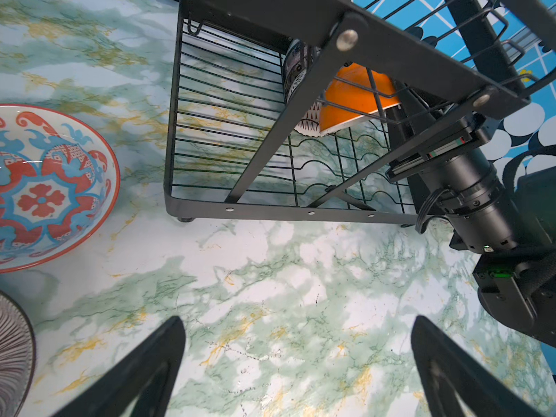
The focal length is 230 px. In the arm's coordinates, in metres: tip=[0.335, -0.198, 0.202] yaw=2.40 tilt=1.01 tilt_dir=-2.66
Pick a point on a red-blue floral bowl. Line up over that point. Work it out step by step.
Red-blue floral bowl: at (26, 188)
Going straight down, the gripper lands at: (207, 321)
Offset right in the picture: about -0.175 m
Offset up in the picture: about 0.102 m
Picture right, in the arm's axes = (cos(yaw), sin(yaw)) = (cos(2.40), sin(2.40)) = (-0.737, 0.675)
Picture up, in the arm's axes = (-sin(yaw), cos(yaw)) = (-0.675, -0.737)
Move = offset right * picture right + offset up * picture up = -0.175 * (-0.737, 0.675) + 0.102 * (-0.675, -0.737) = (0.060, -0.193) m
New position = tip + move = (0.335, -0.198) + (0.060, -0.193) = (0.395, -0.391) m
Distance to move = sqrt(0.060^2 + (-0.193)^2) = 0.202 m
Already lined up (within 0.02 m)? 0.202 >= 0.02, so no
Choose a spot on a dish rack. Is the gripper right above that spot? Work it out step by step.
Dish rack: at (274, 214)
Going straight down, the gripper lands at: (207, 321)
Offset right in the picture: about 0.046 m
Offset up in the picture: about 0.102 m
Picture right, in the arm's axes = (cos(yaw), sin(yaw)) = (cos(2.40), sin(2.40)) = (-0.737, 0.675)
Picture up, in the arm's axes = (-sin(yaw), cos(yaw)) = (-0.675, -0.737)
Move = offset right * picture right + offset up * picture up = 0.046 * (-0.737, 0.675) + 0.102 * (-0.675, -0.737) = (-0.103, -0.044) m
New position = tip + move = (0.335, -0.198) + (-0.103, -0.044) = (0.232, -0.242) m
Distance to move = sqrt((-0.103)^2 + (-0.044)^2) = 0.112 m
Lined up (within 0.02 m)? 0.112 >= 0.02, so no
